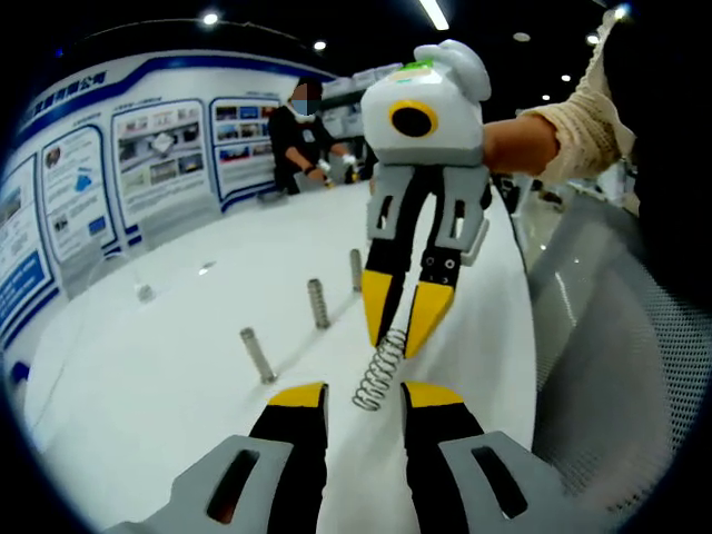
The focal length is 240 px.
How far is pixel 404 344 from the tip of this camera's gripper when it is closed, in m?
0.036

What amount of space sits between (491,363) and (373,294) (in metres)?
0.139

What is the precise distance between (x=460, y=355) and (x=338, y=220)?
0.544 m

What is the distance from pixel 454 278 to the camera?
124mm

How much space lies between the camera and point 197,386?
17.5 centimetres

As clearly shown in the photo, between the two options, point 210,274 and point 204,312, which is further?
point 210,274

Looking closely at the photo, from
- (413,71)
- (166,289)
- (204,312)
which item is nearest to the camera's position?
(413,71)

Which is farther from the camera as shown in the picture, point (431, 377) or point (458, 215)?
point (431, 377)

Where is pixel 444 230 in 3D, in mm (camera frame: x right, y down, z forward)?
(51, -25, 133)

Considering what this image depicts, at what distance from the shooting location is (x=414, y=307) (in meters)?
0.130

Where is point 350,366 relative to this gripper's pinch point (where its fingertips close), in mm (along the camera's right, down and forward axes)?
(-11, 27, 87)

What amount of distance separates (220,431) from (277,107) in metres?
3.006

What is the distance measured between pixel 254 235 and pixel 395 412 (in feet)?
2.006

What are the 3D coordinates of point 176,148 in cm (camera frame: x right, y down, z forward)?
(-158.3, -107.3, 137.6)

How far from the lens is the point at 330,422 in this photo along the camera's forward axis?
15.2 cm

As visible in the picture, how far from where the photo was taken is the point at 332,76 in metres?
2.658

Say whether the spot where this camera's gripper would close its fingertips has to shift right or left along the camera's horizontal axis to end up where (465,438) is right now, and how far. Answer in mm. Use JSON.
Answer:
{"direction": "right", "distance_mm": 29}

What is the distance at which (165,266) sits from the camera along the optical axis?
1.622 ft

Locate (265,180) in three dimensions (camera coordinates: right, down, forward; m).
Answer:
(-1.045, -1.021, 2.354)

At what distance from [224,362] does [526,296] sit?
1.237 feet

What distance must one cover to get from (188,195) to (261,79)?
1.543 metres

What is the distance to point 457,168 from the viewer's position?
0.444 ft

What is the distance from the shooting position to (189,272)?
0.437 m

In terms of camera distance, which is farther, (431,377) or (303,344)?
(303,344)

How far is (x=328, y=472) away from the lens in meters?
0.114

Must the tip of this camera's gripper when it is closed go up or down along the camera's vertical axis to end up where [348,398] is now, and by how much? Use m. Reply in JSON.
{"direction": "down", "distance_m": 0.043}

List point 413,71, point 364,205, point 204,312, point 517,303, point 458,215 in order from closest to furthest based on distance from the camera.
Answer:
1. point 413,71
2. point 458,215
3. point 517,303
4. point 204,312
5. point 364,205
